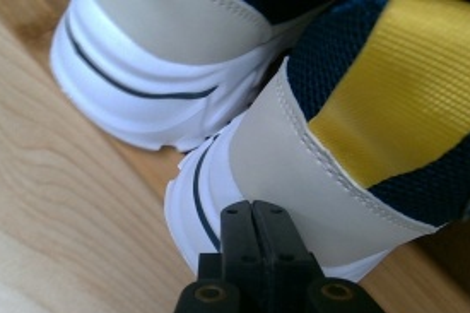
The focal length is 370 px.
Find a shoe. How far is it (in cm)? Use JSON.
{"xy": [342, 149], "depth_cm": 10.1}
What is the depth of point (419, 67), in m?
0.082
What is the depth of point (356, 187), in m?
0.104
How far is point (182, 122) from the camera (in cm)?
14.5
